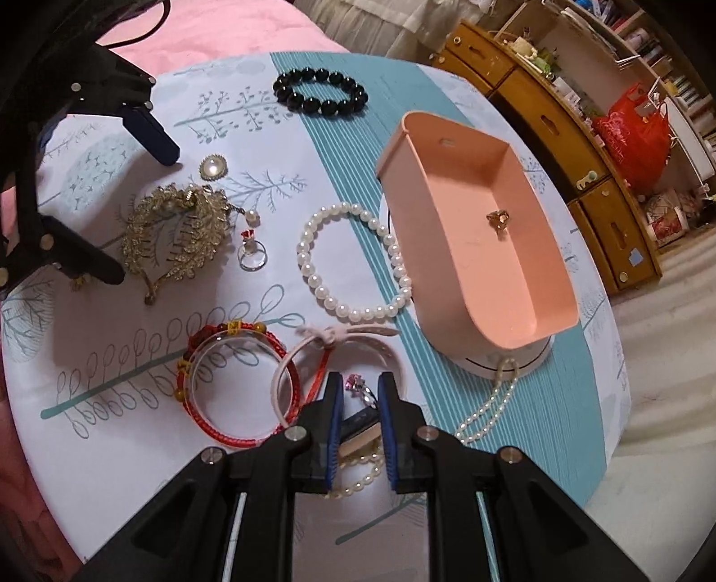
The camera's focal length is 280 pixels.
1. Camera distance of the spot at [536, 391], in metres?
0.182 m
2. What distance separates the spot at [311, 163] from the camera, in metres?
0.182 m
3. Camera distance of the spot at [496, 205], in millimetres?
234 mm
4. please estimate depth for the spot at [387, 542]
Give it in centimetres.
11.2 cm
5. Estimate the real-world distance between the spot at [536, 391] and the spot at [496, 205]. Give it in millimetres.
175 mm
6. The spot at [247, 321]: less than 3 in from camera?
no
